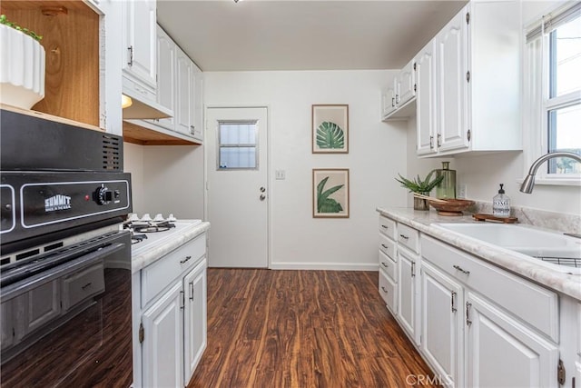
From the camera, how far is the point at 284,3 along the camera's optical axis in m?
2.21

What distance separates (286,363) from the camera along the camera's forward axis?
1.78 metres

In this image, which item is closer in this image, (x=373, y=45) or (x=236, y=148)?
(x=373, y=45)

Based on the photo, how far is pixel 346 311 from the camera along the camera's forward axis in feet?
8.18

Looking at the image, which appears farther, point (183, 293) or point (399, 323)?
point (399, 323)

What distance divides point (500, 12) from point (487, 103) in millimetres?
529

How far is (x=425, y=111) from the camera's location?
7.39 feet

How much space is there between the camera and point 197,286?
1552 millimetres

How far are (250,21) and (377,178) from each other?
7.34 feet

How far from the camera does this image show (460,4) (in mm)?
2178

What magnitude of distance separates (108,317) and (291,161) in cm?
306

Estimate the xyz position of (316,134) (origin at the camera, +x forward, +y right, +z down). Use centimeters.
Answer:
(364, 32, -73)

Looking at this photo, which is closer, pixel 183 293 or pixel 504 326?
pixel 504 326

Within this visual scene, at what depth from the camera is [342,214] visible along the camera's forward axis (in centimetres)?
366

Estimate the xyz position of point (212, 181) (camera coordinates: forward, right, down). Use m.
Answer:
(3.68, -0.98, -0.16)

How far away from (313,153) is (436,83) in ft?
5.78

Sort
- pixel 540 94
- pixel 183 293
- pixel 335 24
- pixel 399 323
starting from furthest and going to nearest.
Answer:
pixel 335 24
pixel 399 323
pixel 540 94
pixel 183 293

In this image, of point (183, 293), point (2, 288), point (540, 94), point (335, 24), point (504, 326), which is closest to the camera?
point (2, 288)

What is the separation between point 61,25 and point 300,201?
118 inches

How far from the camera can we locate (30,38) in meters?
0.60

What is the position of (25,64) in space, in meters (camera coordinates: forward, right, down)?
(0.60, -0.54, -0.27)

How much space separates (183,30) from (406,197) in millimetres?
3000

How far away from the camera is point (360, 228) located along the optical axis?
12.0 ft
